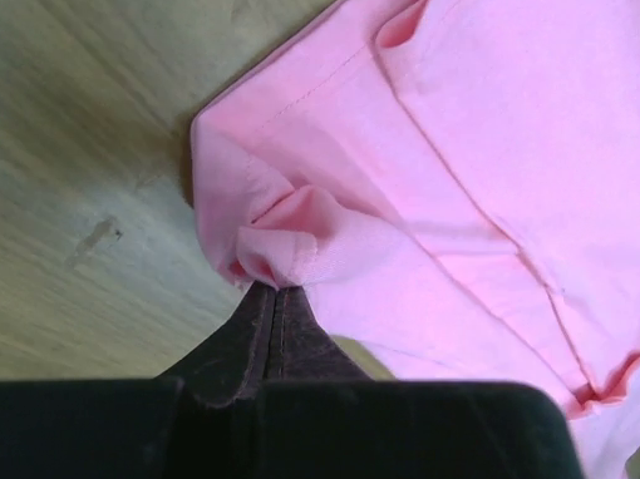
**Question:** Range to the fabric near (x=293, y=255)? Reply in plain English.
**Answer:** About 0.145 m.

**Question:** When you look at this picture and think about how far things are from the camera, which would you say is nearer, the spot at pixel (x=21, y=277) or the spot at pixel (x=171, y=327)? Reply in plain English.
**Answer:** Going with the spot at pixel (x=21, y=277).

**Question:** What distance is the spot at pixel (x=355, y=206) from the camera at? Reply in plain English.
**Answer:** Its depth is about 0.205 m.

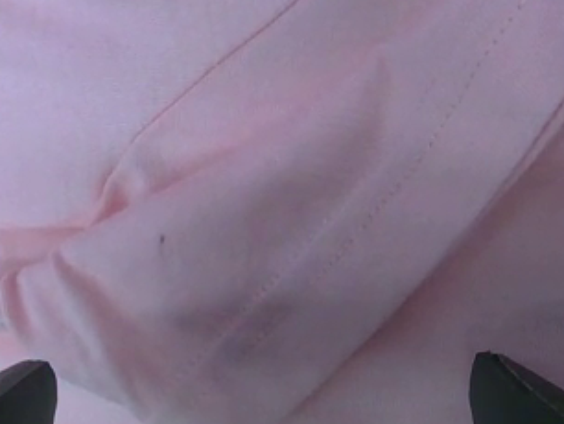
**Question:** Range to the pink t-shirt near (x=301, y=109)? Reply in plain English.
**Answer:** About 0.162 m.

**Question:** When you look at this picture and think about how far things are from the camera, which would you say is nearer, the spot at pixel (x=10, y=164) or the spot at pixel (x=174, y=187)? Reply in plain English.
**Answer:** Going with the spot at pixel (x=174, y=187).

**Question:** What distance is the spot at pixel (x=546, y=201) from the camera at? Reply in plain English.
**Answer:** Its depth is about 0.148 m.

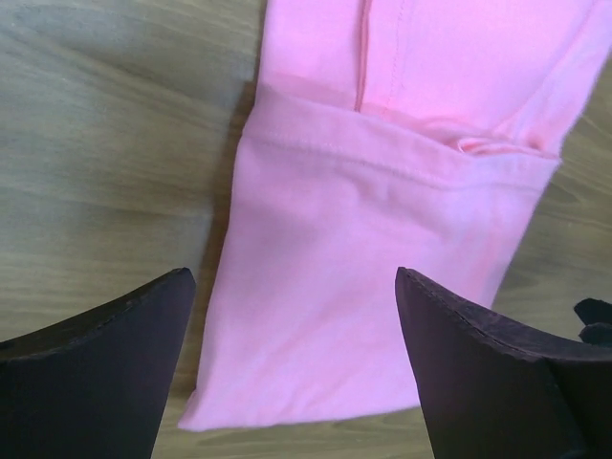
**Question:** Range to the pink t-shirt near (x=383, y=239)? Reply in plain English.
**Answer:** About 0.221 m.

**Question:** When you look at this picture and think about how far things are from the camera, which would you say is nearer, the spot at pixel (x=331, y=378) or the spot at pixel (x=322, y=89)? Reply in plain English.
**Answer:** Going with the spot at pixel (x=322, y=89).

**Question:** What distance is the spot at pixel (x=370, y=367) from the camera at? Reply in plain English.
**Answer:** Its depth is about 0.253 m.

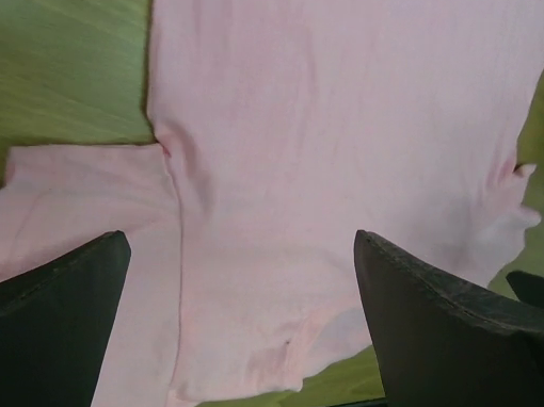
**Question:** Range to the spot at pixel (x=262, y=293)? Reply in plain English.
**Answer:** About 0.324 m.

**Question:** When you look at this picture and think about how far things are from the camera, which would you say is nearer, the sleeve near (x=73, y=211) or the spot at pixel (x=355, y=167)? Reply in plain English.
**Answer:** Going with the sleeve near (x=73, y=211).

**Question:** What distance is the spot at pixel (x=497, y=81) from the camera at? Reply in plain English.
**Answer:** Its depth is about 0.405 m.

